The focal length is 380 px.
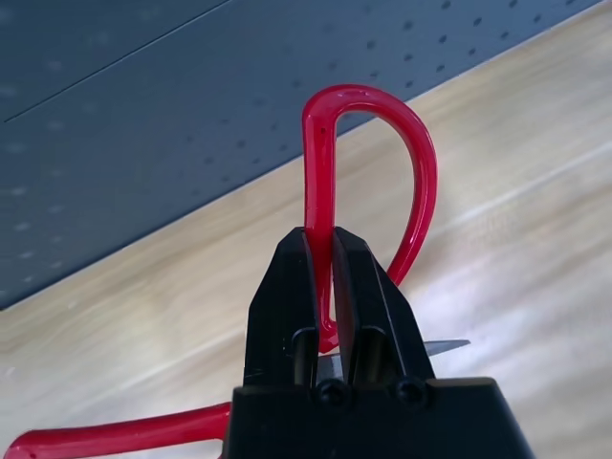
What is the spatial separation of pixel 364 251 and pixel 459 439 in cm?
6.3

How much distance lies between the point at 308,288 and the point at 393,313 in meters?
0.022

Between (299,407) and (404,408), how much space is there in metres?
0.017

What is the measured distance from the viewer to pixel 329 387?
6.6 centimetres

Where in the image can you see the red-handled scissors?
[421, 178]

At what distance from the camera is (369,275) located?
0.341 feet

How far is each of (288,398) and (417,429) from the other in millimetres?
21

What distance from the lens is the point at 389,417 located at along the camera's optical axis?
2.39 inches

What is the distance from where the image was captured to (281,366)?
7.7cm

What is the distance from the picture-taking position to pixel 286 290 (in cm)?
9.7

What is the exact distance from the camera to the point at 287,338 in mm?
83

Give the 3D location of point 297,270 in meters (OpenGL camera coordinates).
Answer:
(-0.002, -0.011, -0.105)

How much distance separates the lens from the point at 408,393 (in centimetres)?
6.7

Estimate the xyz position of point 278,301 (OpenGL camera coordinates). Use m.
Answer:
(-0.007, -0.017, -0.093)

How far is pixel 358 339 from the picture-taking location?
87 millimetres
